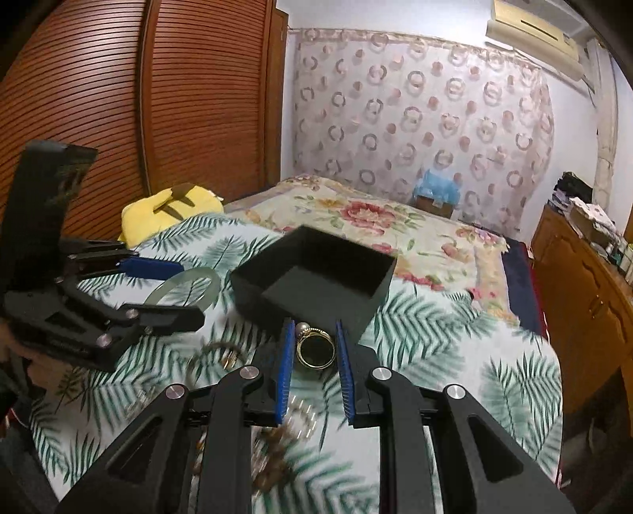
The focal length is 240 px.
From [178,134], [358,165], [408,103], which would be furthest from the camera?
[358,165]

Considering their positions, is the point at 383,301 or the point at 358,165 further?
the point at 358,165

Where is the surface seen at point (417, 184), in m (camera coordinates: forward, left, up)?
(1.849, -0.862, 0.694)

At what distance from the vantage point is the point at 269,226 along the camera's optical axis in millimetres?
984

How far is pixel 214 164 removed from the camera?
1021 millimetres

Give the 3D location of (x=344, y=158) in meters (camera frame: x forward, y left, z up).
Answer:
(2.029, -0.264, 0.968)

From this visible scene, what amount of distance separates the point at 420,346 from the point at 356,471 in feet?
0.469

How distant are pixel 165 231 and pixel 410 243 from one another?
0.915m

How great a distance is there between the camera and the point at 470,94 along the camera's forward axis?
1231mm

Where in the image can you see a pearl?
(317, 366)

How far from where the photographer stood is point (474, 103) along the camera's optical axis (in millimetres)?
1253

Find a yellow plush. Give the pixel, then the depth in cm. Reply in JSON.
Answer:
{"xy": [170, 210], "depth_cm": 64.7}

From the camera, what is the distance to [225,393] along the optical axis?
0.066 m

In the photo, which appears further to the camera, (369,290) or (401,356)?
(369,290)

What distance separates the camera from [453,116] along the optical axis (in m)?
1.407

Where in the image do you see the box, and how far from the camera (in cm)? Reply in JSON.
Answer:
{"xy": [253, 295], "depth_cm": 21.0}

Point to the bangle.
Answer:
(198, 273)

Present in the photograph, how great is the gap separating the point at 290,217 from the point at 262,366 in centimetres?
102.6

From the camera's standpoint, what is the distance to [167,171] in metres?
0.801

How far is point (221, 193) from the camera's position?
1.135 m

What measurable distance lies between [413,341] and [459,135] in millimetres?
1958
